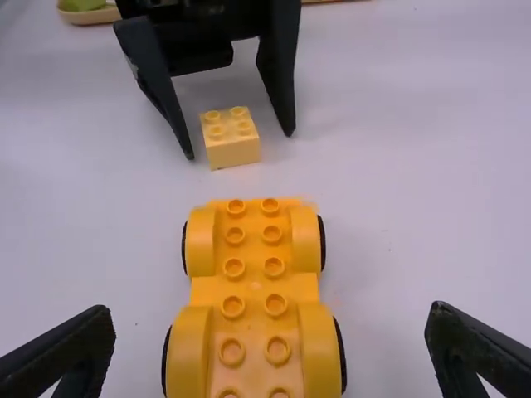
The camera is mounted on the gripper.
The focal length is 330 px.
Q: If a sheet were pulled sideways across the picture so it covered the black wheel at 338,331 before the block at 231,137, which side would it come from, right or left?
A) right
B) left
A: A
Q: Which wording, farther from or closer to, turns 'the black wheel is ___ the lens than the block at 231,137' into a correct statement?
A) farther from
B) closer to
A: B
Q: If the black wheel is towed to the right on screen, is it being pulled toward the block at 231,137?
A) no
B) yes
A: A
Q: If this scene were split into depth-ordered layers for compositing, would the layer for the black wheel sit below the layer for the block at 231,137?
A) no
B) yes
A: A
